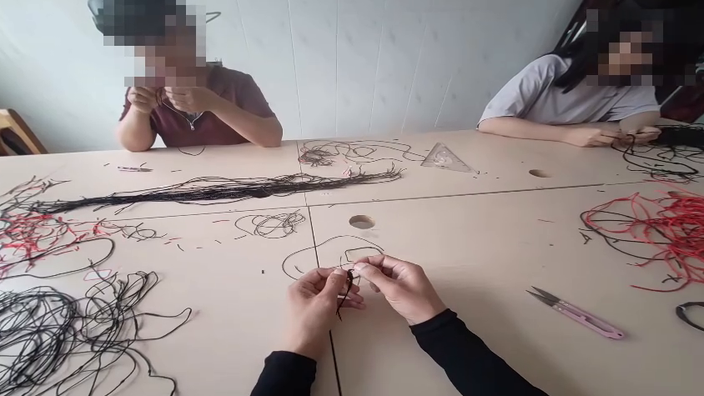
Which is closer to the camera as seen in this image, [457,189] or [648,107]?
[457,189]

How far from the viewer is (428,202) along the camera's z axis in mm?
601

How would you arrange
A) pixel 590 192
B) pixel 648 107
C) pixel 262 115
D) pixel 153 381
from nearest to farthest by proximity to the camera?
pixel 153 381 → pixel 590 192 → pixel 262 115 → pixel 648 107

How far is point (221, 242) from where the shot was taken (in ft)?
1.49

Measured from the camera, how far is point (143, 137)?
2.620 ft

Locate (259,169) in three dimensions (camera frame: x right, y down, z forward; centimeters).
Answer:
(-25.7, -10.1, 72.9)

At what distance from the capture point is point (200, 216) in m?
0.53

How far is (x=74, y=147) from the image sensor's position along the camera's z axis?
1573 millimetres

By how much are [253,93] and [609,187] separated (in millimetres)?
999

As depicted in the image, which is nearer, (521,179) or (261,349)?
(261,349)

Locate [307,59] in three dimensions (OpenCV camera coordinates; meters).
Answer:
(-0.267, -1.028, 1.676)

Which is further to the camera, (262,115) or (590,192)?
(262,115)

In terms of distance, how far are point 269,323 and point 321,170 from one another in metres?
0.53

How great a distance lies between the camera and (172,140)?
0.88 metres

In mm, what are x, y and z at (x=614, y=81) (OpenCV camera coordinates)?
(734, -423, 913)

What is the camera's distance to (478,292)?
0.38m

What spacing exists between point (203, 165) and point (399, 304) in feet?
2.38

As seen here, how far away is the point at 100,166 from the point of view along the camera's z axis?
0.74 metres

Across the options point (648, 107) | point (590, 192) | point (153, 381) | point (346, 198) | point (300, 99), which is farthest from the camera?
point (300, 99)

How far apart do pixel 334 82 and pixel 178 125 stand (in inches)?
48.15

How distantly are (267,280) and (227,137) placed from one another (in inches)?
27.67

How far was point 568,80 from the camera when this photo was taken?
972mm

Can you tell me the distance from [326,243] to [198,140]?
713mm
